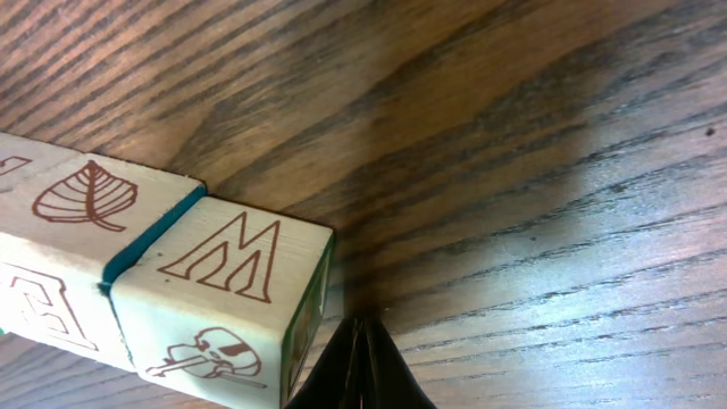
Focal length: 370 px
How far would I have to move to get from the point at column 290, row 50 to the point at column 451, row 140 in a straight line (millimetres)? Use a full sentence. distance from the point at column 290, row 50 to the point at column 451, row 140 is roughly 32 mm
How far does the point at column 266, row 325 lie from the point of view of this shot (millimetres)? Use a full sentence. The range from the camera to the point at column 266, row 325 is 61 mm.
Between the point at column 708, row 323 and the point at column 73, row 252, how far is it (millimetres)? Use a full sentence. A string stretched from the point at column 73, row 252 to the point at column 708, row 323 would measure 120 mm.
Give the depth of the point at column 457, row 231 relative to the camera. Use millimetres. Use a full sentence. The estimated depth of the point at column 457, row 231 from the camera is 74 mm.
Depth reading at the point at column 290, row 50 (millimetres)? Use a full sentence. In this image, the depth of the point at column 290, row 50 is roughly 62 mm.
